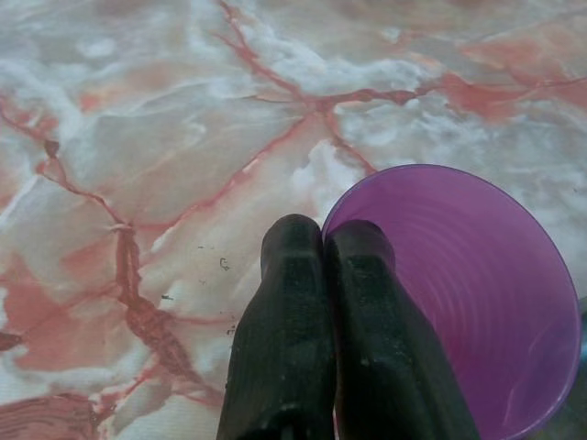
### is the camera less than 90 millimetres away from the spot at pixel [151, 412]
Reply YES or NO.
NO

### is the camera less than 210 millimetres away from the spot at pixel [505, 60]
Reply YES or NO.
NO

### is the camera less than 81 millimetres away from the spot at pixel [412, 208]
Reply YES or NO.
NO

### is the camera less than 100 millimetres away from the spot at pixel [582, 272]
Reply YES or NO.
NO

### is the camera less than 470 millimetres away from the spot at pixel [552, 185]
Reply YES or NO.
YES

